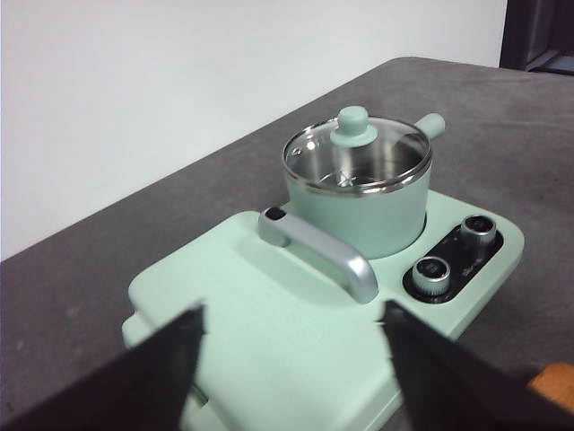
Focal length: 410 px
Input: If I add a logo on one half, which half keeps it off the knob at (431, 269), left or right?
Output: left
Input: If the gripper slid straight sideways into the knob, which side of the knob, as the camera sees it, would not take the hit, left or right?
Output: right
